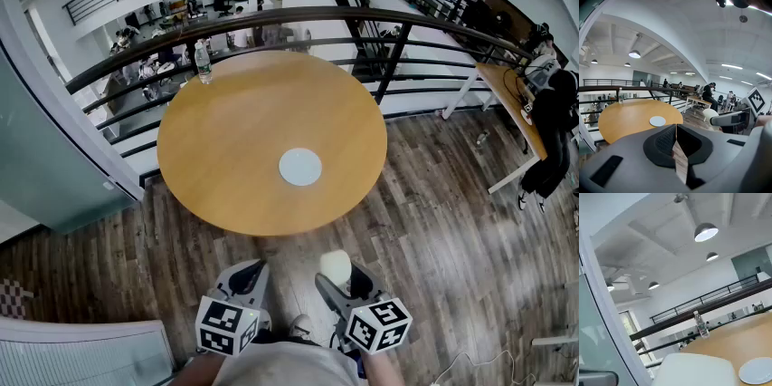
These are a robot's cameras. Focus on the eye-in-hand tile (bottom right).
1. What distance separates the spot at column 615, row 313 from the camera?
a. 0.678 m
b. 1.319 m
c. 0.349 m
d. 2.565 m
b. 1.319 m
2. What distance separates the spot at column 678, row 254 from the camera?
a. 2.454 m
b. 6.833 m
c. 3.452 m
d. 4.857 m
b. 6.833 m
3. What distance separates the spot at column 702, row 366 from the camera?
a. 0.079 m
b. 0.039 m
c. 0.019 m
a. 0.079 m
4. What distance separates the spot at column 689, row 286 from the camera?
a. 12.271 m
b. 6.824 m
b. 6.824 m
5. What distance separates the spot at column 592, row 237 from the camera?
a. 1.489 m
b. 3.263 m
a. 1.489 m
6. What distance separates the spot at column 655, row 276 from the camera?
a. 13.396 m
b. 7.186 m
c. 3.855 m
b. 7.186 m
